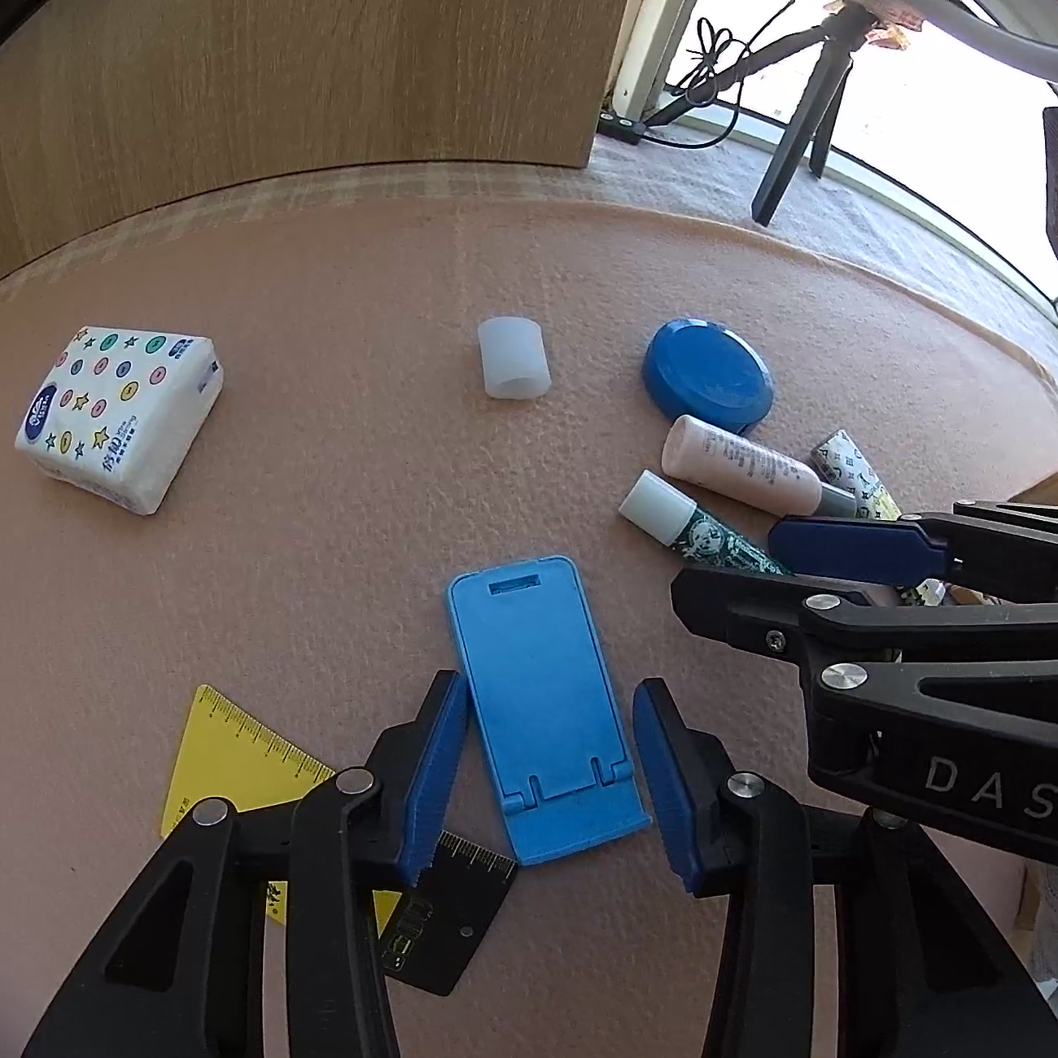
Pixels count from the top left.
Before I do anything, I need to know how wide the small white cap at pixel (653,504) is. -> 1.9 cm
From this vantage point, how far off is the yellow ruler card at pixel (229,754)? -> It's about 10.7 cm away.
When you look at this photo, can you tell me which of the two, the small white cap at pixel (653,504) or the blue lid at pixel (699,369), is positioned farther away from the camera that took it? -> That's the blue lid.
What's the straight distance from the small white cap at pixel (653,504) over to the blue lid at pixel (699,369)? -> Best guess: 6.0 cm.
